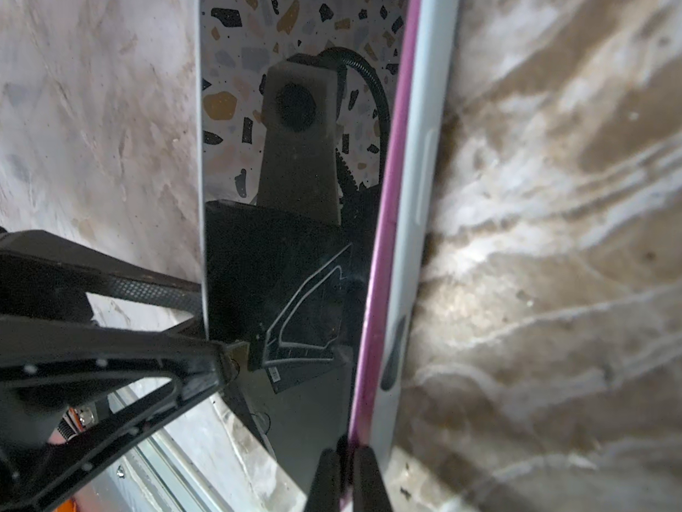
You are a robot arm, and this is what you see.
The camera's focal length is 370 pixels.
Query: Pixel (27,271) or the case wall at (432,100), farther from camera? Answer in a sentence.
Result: Seen from the camera, of pixel (27,271) and the case wall at (432,100) the further one is pixel (27,271).
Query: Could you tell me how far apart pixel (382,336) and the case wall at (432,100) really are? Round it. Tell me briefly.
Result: Straight-line distance, pixel (382,336) to the case wall at (432,100): 5 cm.
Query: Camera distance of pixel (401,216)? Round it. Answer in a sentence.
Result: Along the camera's viewing axis, pixel (401,216) is 8 cm out.
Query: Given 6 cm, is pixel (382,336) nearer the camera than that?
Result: no
